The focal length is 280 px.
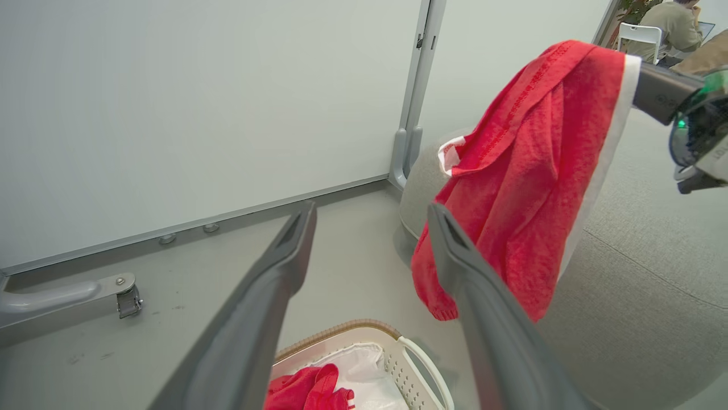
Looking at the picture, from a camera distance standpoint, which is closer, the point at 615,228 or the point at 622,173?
the point at 615,228

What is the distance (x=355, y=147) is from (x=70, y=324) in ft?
2.414

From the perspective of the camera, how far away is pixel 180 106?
0.513 metres

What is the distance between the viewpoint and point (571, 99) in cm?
17.6

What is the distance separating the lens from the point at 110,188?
51.7 cm

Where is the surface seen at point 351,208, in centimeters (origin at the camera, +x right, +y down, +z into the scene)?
(-4.2, 3.9, 88.5)

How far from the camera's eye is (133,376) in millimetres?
444

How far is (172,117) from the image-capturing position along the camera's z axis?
20.24 inches

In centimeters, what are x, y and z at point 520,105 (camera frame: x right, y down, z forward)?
(10.5, -6.1, 18.3)

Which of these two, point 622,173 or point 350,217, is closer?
point 622,173

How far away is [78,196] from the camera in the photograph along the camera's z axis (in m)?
0.492

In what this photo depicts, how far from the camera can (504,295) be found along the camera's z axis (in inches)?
2.74

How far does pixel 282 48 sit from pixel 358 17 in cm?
18.7

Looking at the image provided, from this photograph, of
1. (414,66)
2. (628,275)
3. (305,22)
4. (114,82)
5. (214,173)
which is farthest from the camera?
(414,66)

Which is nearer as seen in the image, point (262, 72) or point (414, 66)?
point (262, 72)

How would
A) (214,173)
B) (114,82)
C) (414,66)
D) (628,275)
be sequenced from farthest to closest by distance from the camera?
(414,66) > (214,173) > (114,82) > (628,275)

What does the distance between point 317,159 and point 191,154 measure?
0.295 metres

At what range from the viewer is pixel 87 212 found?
51.5 centimetres

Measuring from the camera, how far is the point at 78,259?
608 mm

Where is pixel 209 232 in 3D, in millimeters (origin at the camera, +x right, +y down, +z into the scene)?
(-415, 97, 732)

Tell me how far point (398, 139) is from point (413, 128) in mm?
65

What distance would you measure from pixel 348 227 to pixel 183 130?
1.546ft

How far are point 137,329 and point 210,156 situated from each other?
0.368m
